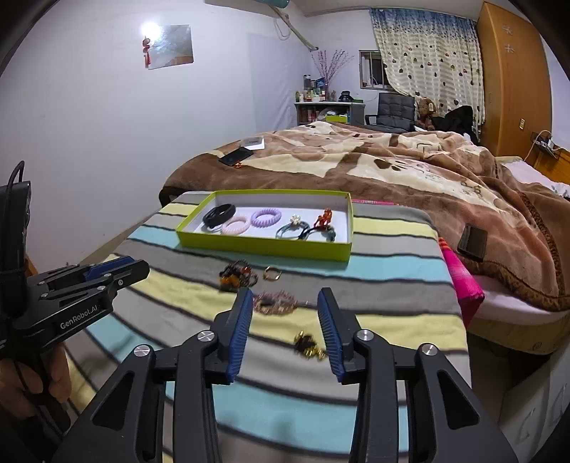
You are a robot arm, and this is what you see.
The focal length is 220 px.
From the viewpoint of this photo, the point at x=227, y=287 is 26.6 centimeters away.
The point at x=227, y=287 lies at a distance from the point at x=400, y=259 of about 23.8 centimeters.
Looking through the camera, the point at x=400, y=259 is about 27.6 centimeters away.
Measured in 3D, the distance from the point at x=429, y=328 to the point at x=107, y=247 is 175.7 centimeters.
From the lens, the point at x=239, y=346 is about 8.3 centimeters away.
The distance of the point at x=165, y=333 from the point at x=132, y=204 is about 148.9 centimeters.
Depth comparison of the point at x=132, y=204 and the point at x=429, y=328: the farther is the point at x=132, y=204.
